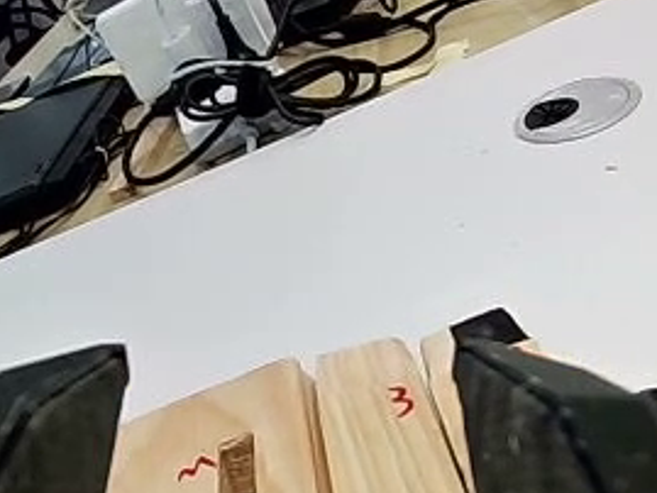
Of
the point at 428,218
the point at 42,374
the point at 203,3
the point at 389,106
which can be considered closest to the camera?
the point at 42,374

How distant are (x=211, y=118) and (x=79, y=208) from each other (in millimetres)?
148

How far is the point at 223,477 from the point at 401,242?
16.3 centimetres

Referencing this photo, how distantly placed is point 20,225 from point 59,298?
201 mm

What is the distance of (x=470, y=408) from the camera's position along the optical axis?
0.311ft

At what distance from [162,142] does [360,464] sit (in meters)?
0.48

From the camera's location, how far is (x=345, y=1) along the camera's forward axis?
0.73m

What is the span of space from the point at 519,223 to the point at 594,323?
76mm

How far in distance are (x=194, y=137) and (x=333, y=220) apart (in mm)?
198

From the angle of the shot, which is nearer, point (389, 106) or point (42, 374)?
point (42, 374)

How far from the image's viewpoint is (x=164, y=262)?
1.388ft

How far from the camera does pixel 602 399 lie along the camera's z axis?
0.07 metres

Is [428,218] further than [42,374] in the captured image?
Yes

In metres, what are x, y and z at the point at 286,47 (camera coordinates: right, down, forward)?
(-0.039, -0.181, 0.699)

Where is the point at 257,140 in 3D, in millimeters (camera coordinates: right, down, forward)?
(-51, -75, 537)

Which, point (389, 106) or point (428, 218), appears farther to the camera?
point (389, 106)

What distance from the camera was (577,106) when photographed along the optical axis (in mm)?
381

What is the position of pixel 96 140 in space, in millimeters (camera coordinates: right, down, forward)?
(-211, -96, 674)

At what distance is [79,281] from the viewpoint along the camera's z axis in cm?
44.8

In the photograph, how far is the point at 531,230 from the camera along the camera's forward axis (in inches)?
12.22

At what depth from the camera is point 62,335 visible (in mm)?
398

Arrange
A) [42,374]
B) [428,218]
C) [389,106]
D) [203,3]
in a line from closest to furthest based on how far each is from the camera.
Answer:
1. [42,374]
2. [428,218]
3. [389,106]
4. [203,3]

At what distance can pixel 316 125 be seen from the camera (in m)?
0.50
